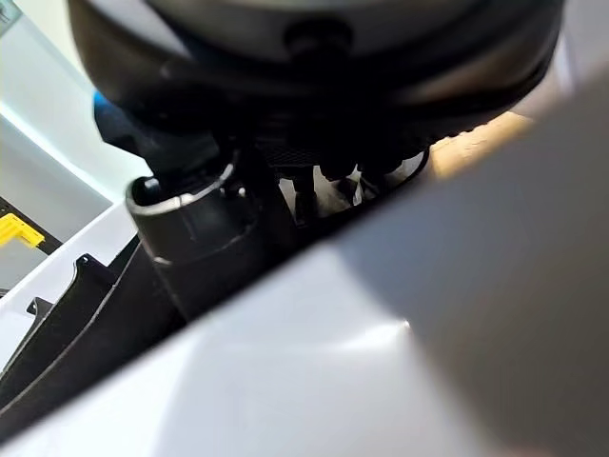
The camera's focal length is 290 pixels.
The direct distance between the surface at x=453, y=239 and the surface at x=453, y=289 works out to 1.1 centimeters.
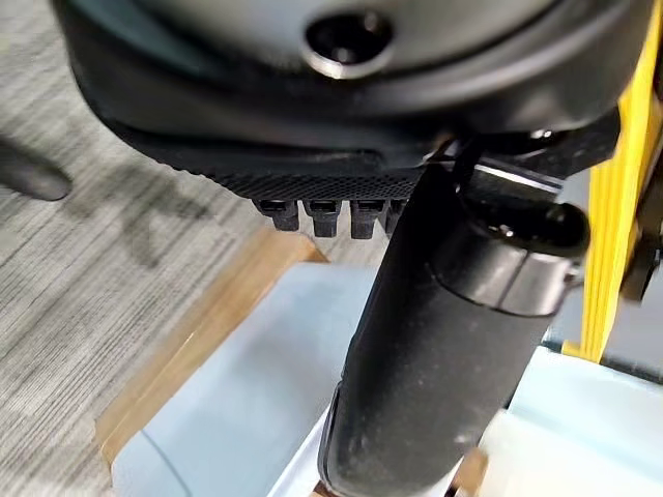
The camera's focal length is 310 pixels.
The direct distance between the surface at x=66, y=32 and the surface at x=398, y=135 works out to 5.1 centimeters.
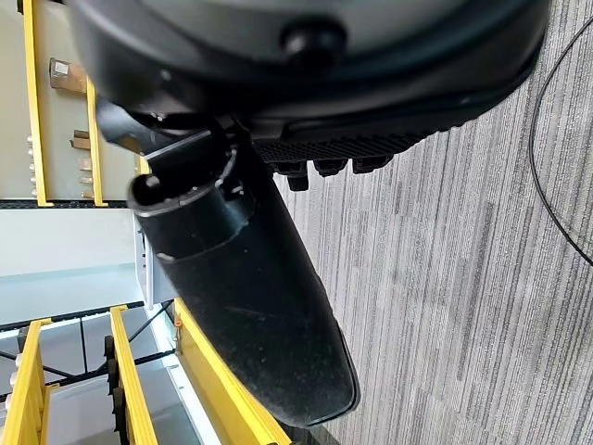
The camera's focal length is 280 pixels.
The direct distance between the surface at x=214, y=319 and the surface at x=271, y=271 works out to 2.2 centimeters.
